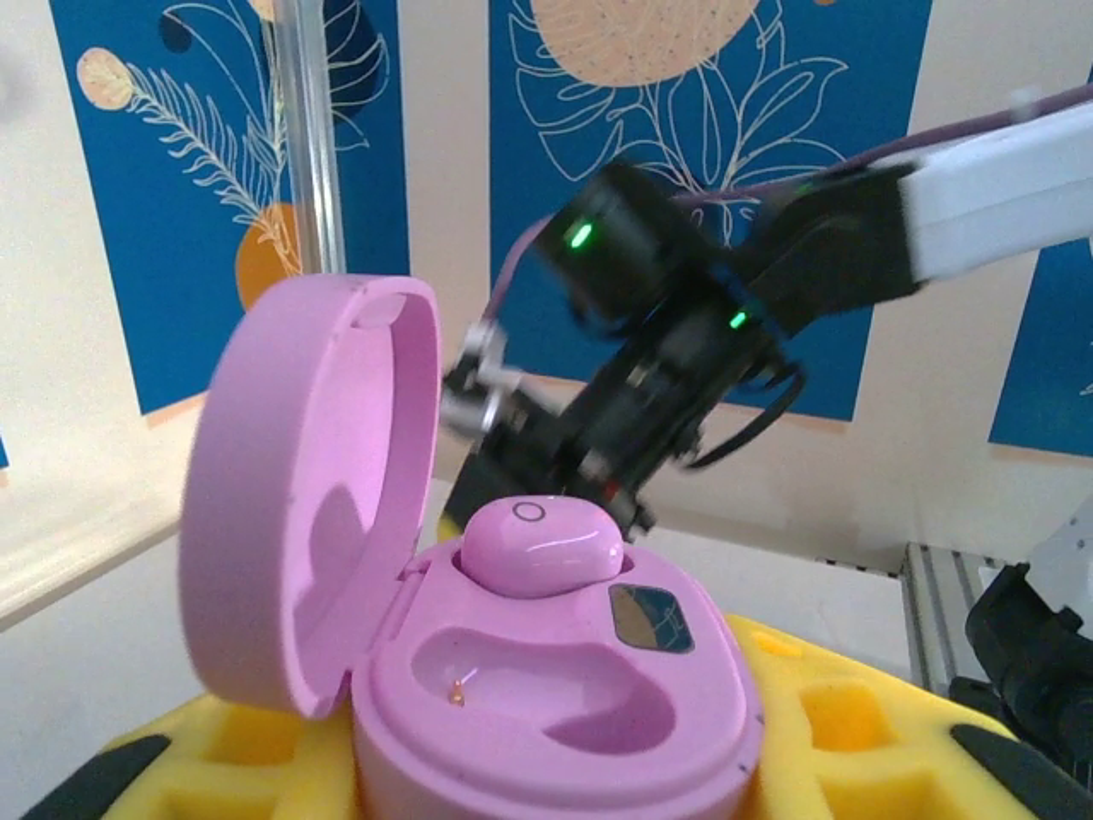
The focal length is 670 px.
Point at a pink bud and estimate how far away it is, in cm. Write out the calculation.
Pixel: (538, 544)
Opposite edges: (460, 547), (624, 547)
Span in the image = 624 - 460 = 164 px
Actual span ≈ 2.1 cm
Distance = focal length × actual span / span in the image = 670 × 2.1 / 164 = 8.6 cm
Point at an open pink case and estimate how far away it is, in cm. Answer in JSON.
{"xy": [547, 761], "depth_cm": 5.4}
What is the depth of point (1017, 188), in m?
0.279
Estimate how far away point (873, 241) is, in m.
0.286
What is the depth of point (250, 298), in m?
0.788
